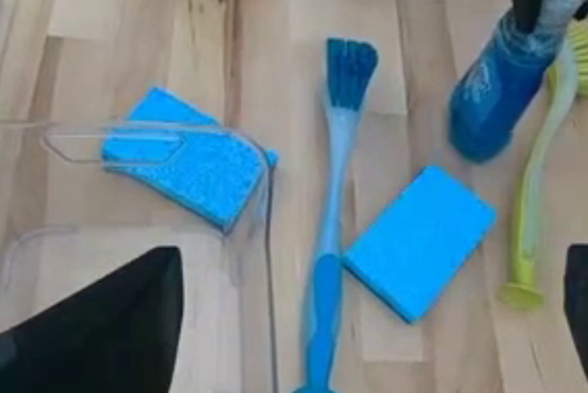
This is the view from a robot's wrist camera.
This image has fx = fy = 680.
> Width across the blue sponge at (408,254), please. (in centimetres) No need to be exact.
6cm
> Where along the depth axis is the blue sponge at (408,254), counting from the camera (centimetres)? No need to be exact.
45cm
